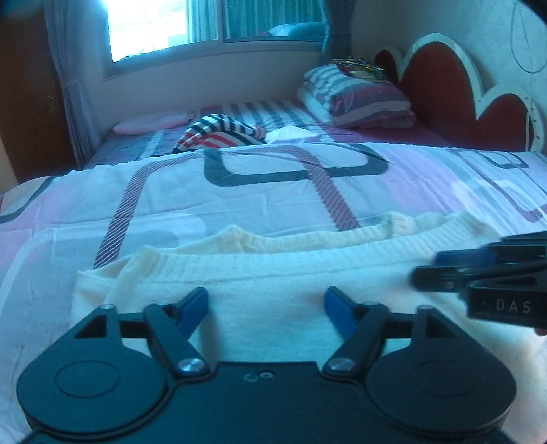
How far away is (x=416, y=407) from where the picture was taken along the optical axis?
0.040m

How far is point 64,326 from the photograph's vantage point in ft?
0.478

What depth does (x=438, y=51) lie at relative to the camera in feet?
2.960

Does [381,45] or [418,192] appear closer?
[418,192]

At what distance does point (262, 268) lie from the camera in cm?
19.0

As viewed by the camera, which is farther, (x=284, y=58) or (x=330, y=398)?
(x=284, y=58)

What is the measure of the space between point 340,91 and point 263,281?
1.289 m

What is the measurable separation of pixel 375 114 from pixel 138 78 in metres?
1.517

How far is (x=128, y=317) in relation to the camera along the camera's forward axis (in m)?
0.088

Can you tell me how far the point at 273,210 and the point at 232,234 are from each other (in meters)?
0.060

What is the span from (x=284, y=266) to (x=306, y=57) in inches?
72.80

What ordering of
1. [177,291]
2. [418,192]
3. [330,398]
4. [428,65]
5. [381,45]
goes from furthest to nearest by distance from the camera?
[381,45]
[428,65]
[418,192]
[177,291]
[330,398]

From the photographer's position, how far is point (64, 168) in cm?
148.5

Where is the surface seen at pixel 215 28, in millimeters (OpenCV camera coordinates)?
(-364, -1418, 1335)

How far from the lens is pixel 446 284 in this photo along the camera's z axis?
0.134m

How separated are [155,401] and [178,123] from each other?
5.021 ft

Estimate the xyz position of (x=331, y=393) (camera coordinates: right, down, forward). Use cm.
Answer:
(1.5, 3.8, 5.0)

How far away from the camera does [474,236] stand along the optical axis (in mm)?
205

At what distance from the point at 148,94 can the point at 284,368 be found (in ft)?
6.180

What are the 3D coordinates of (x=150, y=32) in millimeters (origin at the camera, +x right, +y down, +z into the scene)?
(-900, -1533, 1352)

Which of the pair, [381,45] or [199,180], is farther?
[381,45]

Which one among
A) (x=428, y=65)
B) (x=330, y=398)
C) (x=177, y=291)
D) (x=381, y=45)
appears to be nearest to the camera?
(x=330, y=398)

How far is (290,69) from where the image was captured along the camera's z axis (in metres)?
1.548
